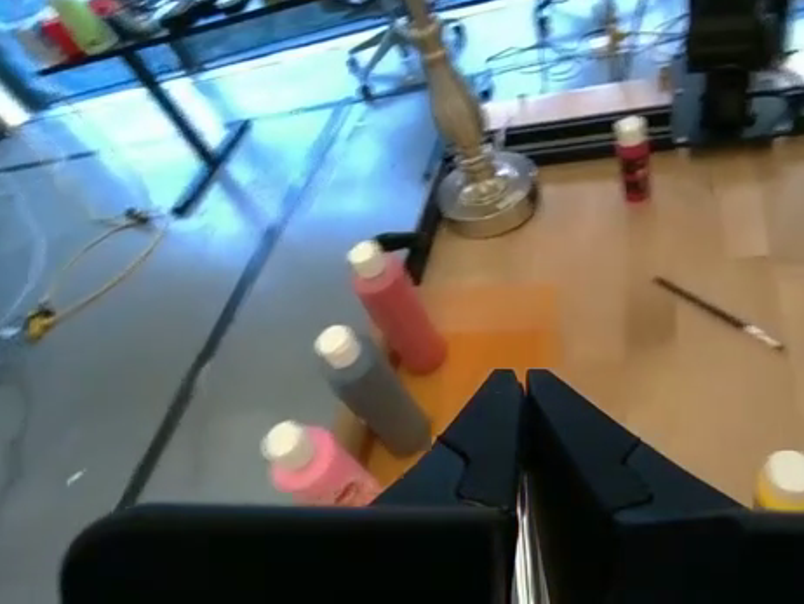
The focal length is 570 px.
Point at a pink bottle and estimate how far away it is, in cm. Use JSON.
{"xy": [383, 284], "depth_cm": 49.6}
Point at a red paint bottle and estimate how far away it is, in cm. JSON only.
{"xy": [630, 127], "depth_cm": 60.5}
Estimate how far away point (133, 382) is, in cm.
202.5
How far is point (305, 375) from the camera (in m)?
1.80
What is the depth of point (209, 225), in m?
2.57
